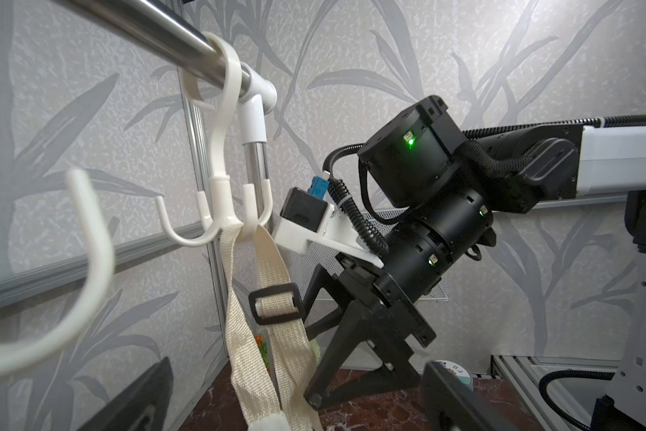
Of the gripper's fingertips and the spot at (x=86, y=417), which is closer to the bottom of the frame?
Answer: the spot at (x=86, y=417)
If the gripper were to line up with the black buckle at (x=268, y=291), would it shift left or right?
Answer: left
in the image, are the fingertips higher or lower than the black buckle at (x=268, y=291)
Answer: lower
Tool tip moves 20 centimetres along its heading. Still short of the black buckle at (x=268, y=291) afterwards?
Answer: no
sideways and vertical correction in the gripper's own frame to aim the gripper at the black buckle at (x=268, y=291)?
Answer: left 2.0 centimetres; down 3.4 centimetres
